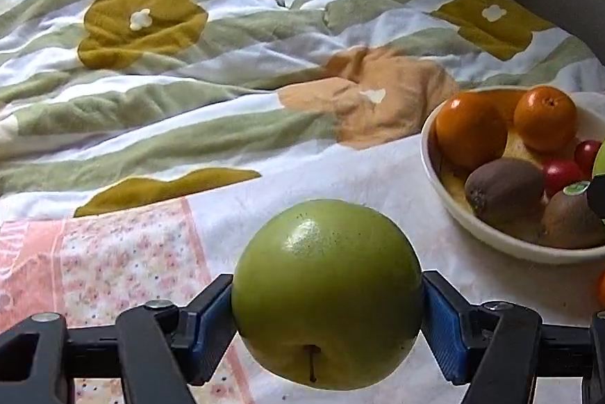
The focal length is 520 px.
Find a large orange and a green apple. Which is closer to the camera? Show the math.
Large orange: pixel (544, 112), depth: about 41.3 cm
Green apple: pixel (328, 281), depth: about 11.8 cm
Compare the depths: 11.8 < 41.3
Answer: green apple
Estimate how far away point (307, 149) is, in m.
0.712
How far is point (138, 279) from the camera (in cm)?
34.4
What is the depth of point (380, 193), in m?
0.408
